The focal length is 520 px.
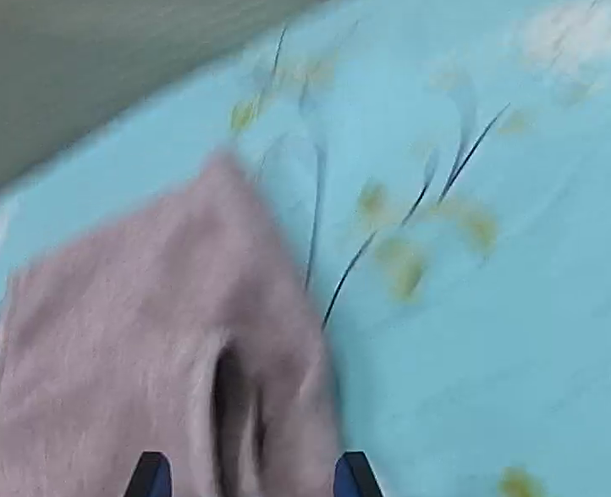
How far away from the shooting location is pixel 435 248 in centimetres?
16.6

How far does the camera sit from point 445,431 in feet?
0.43

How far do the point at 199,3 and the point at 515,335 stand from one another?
0.910 ft

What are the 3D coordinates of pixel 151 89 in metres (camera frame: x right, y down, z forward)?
(-0.098, -0.108, 0.324)

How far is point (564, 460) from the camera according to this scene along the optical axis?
4.37 inches

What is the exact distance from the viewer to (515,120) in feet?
0.61

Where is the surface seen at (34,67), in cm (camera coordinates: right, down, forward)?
(-17.3, -12.8, 29.8)

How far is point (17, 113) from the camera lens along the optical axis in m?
0.31

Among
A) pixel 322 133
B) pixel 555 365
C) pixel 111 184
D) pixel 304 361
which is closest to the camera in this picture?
pixel 555 365

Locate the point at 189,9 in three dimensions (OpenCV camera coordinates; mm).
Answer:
(-69, -157, 306)

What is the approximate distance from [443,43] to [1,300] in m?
0.27

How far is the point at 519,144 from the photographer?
7.02 inches

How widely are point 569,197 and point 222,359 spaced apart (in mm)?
124

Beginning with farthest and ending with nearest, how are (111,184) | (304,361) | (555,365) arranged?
(111,184), (304,361), (555,365)

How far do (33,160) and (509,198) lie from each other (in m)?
0.31

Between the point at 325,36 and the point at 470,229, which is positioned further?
the point at 325,36

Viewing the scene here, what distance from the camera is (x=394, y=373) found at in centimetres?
14.6

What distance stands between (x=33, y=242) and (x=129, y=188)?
0.07 meters

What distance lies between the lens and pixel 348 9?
28.4 cm

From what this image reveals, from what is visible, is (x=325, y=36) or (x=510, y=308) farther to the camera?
(x=325, y=36)

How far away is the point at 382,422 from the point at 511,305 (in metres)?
0.05

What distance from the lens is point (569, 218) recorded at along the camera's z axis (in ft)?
0.50
